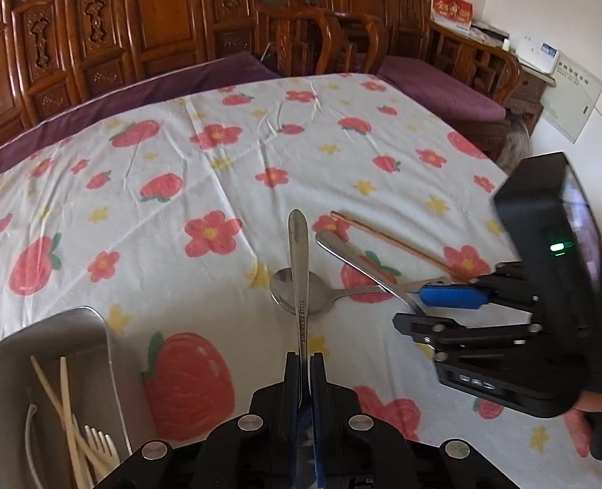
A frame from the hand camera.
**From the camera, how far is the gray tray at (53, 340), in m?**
0.162 meters

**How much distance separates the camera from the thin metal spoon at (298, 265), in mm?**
158 millimeters

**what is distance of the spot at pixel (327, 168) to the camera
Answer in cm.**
34.7 centimeters

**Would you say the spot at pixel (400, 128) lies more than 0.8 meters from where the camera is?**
No

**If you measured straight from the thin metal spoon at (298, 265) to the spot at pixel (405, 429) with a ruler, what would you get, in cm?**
13.4 centimeters

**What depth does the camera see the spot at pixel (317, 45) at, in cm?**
67.8 centimeters

